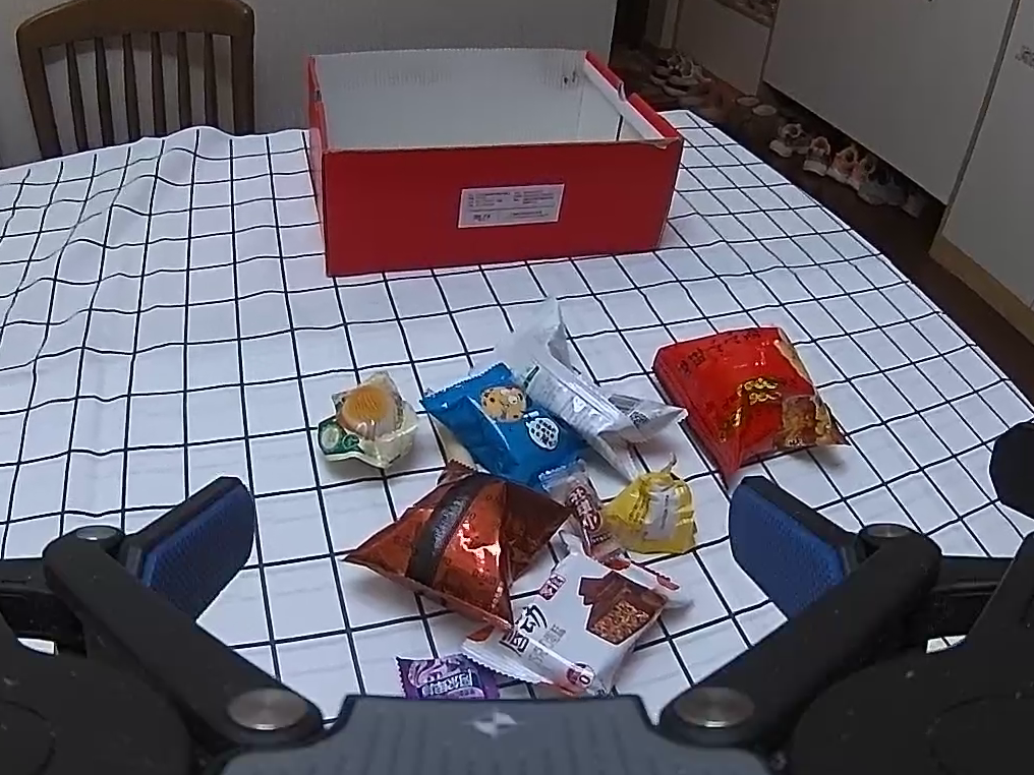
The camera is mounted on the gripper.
> What width must the gripper clear to close on the blue pack near (514, 439)? A rough figure will do. Use a full sentence.
The breadth of the blue pack near (514, 439) is about 45 millimetres.
> What's the distance to the blue pack near (514, 439) from the camera position? A rough figure will do. Use a full sentence.
The blue pack near (514, 439) lies at roughly 413 millimetres from the camera.
> Next: overall length of the blue pack near (514, 439). A rough figure will do. Use a full sentence.
The real-world length of the blue pack near (514, 439) comes to approximately 71 millimetres.
